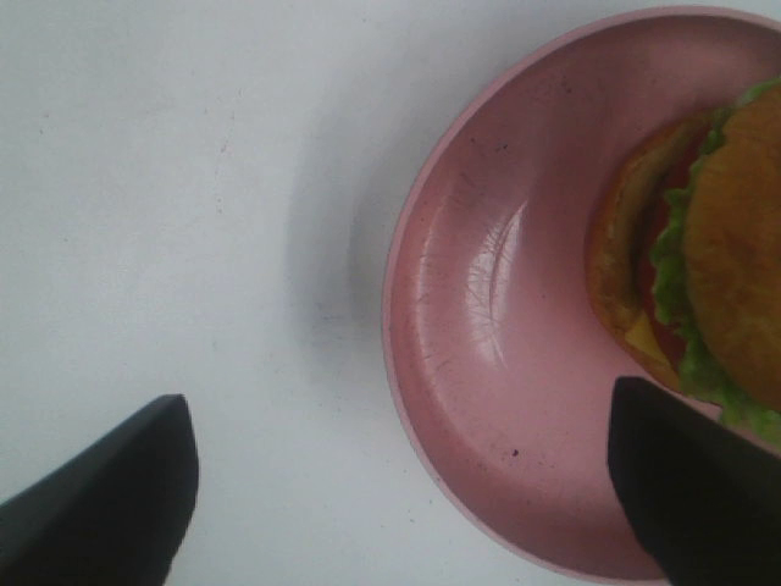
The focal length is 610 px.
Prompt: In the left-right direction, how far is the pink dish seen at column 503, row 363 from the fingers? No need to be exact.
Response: 5 centimetres right.

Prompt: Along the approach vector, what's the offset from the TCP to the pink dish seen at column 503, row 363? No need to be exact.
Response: 11 centimetres.

